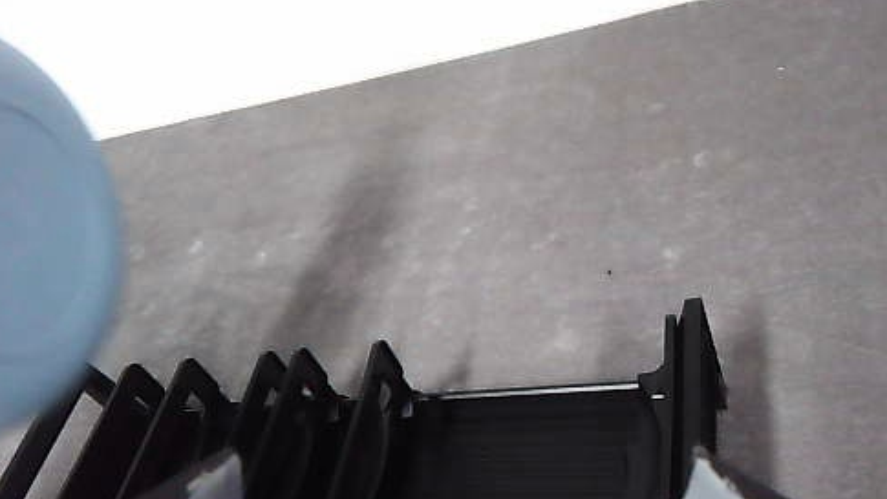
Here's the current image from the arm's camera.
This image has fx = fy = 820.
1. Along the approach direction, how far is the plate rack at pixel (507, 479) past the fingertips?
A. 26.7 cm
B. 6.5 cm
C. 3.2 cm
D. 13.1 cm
A
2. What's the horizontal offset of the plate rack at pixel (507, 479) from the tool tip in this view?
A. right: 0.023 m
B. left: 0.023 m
A
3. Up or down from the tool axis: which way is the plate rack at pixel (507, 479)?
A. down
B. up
A
